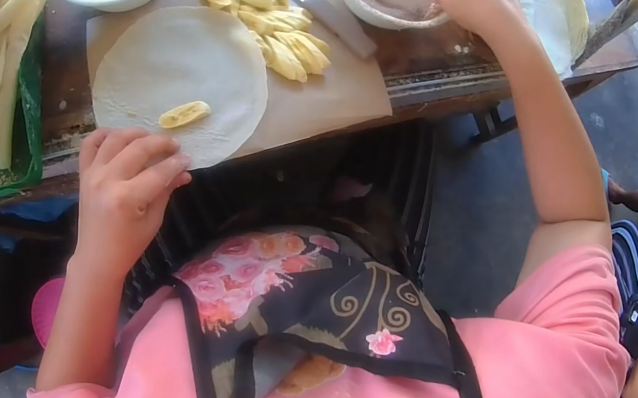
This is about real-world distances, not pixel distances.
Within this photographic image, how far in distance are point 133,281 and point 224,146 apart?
301 millimetres

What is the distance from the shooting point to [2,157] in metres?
0.26

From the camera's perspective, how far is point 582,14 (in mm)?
381

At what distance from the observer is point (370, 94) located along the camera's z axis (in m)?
0.37

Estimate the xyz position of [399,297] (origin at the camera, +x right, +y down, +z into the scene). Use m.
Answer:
(0.063, 0.077, 0.279)

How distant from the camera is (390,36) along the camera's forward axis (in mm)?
394

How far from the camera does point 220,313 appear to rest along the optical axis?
0.920ft

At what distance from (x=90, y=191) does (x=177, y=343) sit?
0.432 feet

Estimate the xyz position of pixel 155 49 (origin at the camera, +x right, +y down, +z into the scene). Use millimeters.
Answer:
(-162, -145, 323)

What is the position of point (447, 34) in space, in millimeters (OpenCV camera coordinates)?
(170, -206, 428)

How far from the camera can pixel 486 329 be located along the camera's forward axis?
0.842ft

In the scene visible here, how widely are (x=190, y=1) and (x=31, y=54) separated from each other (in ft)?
0.59

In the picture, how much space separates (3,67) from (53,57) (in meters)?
0.07

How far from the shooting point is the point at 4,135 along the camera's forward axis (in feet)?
0.84

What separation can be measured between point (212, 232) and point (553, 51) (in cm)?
52.8

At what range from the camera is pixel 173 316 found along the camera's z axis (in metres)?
0.28

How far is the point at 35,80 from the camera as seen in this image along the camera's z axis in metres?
0.28

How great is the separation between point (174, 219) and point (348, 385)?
1.169ft
